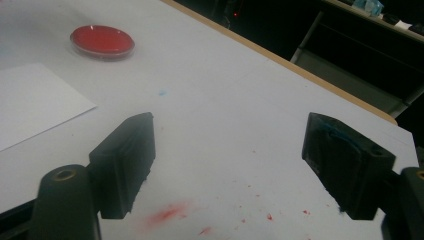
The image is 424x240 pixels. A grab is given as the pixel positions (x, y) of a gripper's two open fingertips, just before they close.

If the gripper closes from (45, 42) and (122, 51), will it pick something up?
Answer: No

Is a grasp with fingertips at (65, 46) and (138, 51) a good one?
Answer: Yes

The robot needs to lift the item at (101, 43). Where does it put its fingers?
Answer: [[65, 42], [137, 48]]

